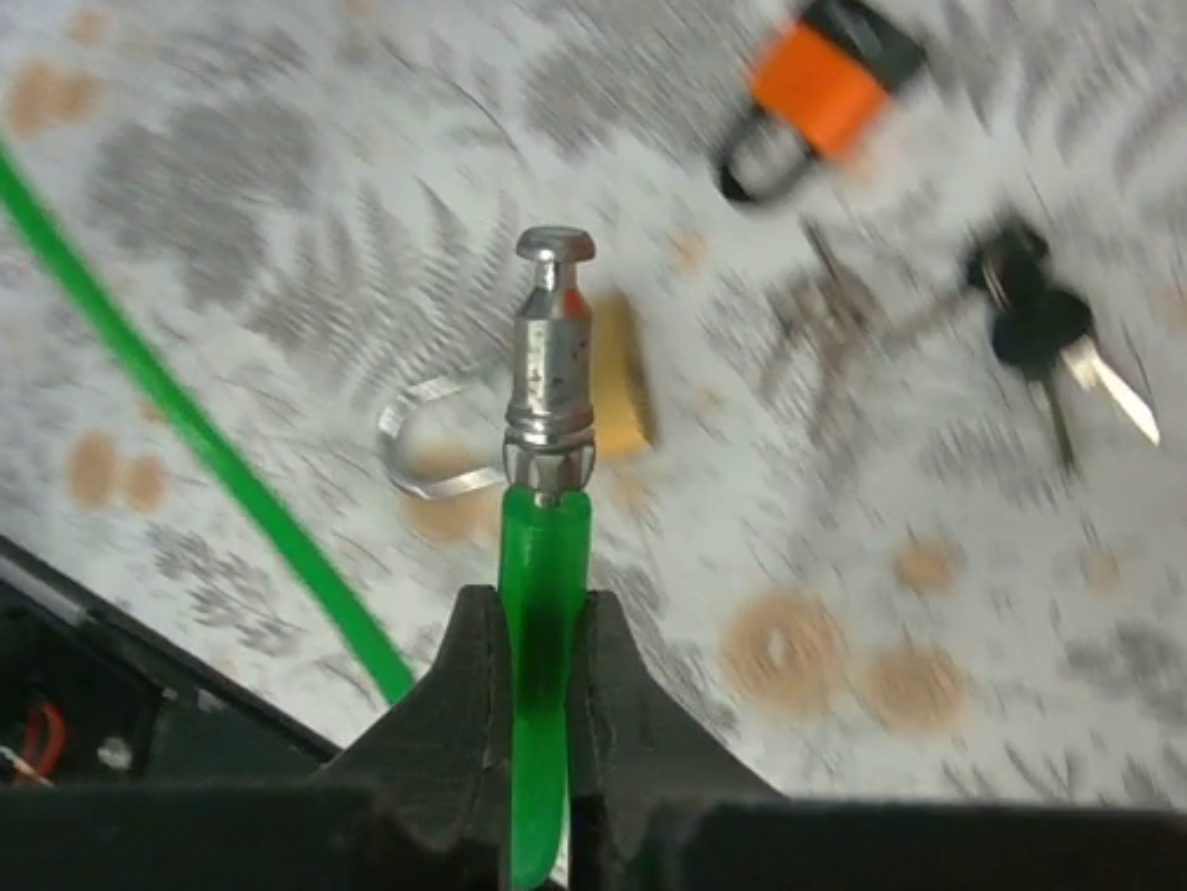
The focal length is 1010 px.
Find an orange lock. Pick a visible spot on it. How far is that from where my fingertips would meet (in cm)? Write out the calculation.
Where the fingertips would meet: at (548, 615), depth: about 14.9 cm
Orange lock: at (844, 59), depth: about 31.4 cm
Forward = object depth - fingertip depth = 31.4 - 14.9 = 16.5 cm
Right of the fingertips: about 9.2 cm
Down from the fingertips: about -15.3 cm
Straight-line distance = sqrt(forward^2 + right^2 + down^2) = sqrt(16.5^2 + 9.2^2 + (-15.3)^2) = 24.3 cm
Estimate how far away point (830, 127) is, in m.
0.319
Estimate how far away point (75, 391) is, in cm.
51.5
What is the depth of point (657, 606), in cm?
35.3
